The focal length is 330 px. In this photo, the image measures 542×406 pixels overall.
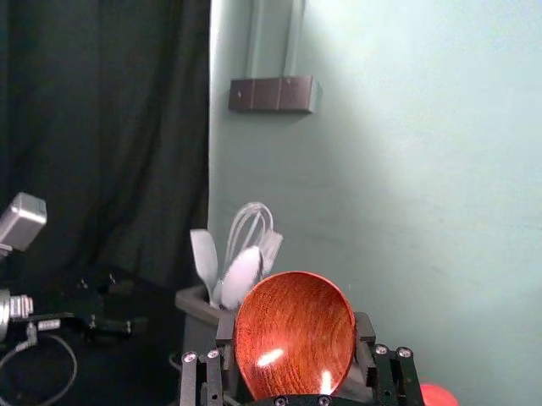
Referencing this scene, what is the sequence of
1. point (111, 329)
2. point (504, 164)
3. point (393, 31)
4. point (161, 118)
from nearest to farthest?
point (111, 329) → point (504, 164) → point (393, 31) → point (161, 118)

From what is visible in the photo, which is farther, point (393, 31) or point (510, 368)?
point (393, 31)

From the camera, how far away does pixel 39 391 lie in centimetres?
41.6

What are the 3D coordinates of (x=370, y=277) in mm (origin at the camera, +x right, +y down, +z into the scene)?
(248, 184, 823)

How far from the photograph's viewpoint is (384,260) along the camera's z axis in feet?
2.635

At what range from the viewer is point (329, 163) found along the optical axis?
865 millimetres

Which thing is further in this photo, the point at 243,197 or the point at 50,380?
the point at 243,197

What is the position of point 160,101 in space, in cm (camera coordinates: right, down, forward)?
(-30.9, -28.7, 93.6)

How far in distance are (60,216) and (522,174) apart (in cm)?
101.8

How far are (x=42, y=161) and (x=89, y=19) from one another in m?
0.347

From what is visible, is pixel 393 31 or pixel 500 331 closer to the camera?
pixel 500 331

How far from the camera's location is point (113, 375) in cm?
46.5

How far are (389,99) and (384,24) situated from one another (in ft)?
0.598

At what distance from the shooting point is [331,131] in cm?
85.9

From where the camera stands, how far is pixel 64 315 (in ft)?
1.309

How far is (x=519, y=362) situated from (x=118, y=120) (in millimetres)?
1063

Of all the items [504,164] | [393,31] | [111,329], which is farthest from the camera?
[393,31]

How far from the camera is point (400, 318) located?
79.2 centimetres

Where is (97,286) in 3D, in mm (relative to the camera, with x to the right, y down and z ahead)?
(-238, 115, 458)

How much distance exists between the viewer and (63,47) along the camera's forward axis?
2.417 feet

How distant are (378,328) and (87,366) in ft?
2.094

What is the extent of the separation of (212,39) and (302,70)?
307mm

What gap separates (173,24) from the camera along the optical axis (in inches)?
36.50
